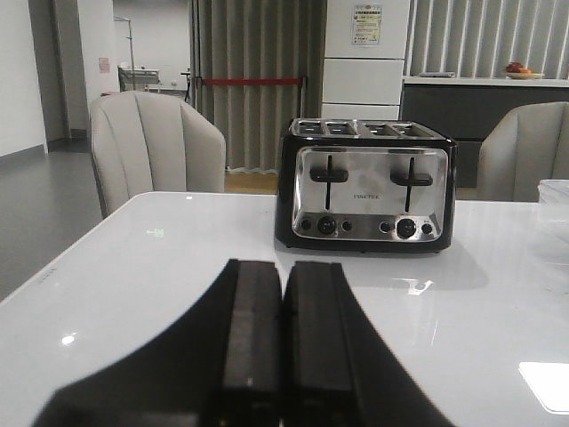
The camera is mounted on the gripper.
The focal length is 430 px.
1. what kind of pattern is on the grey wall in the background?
Vertical ridges or slats
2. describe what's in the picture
A black and silver toaster sits on a white table with light-coloured chairs around it, and a dark gripper reaches in from the bottom.
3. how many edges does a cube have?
A cube has 12 edges.
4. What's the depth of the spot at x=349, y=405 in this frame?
66 mm
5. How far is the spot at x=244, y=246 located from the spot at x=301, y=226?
100 mm
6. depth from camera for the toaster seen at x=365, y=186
622 mm
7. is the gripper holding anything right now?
No, nothing
